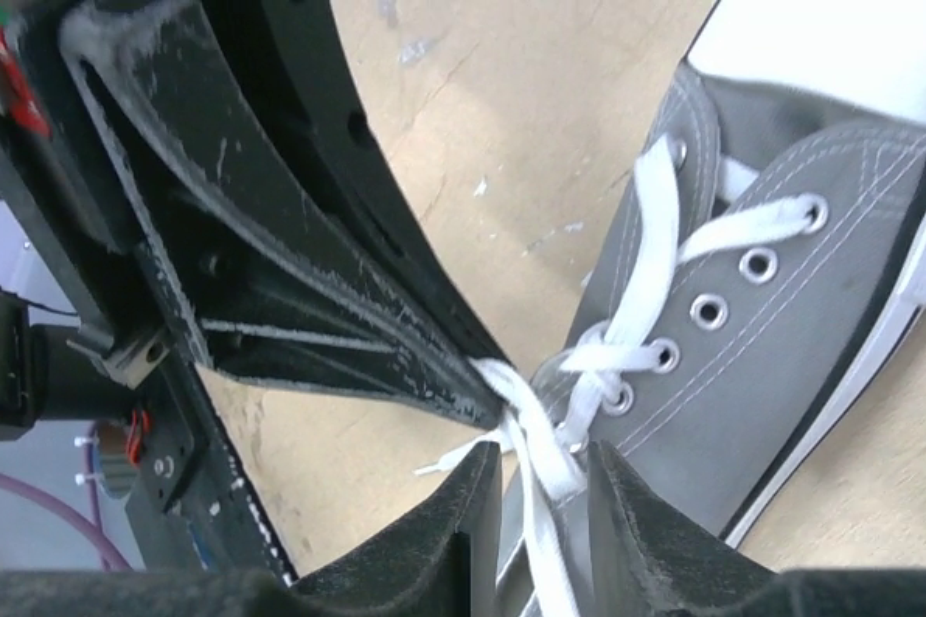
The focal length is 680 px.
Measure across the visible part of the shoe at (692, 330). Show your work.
Real span ≈ 7.8 cm
Edge pixels: (597, 266), (833, 424)
Span in the image = √((833 − 597)² + (424 − 266)²) = 284 px
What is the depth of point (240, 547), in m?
0.39
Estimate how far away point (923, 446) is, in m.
0.18
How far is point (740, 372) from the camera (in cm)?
16.9
